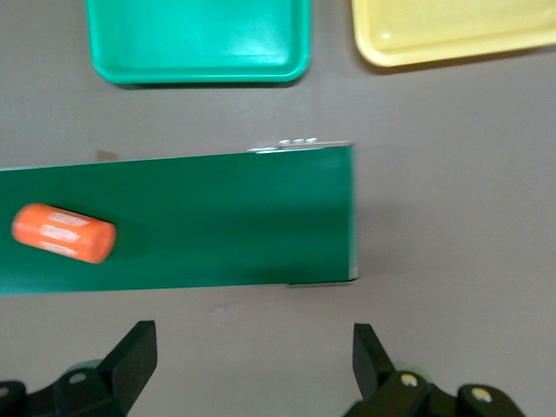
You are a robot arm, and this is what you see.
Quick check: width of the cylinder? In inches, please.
1.8 inches.
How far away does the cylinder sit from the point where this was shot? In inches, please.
13.7 inches.
